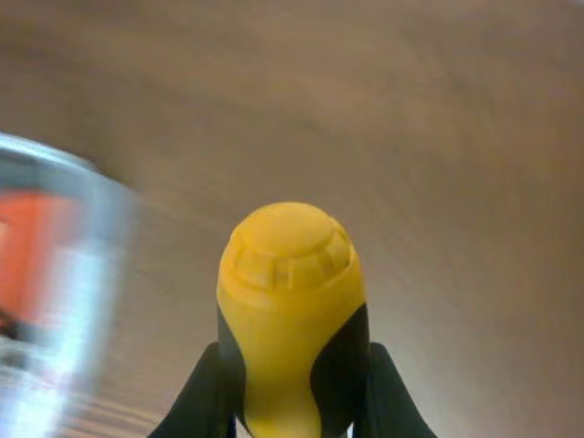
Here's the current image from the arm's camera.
Depth to the spot at (276, 274), please.

2.9 inches.

Need depth of the spot at (532, 223) from the camera.

12.0 inches.

Which sits closer to the camera, the spot at (159, 142) or the spot at (285, 282), in this frame?

The spot at (285, 282).

How far is the spot at (56, 55) from me, looking through this camera?

11.3 inches.

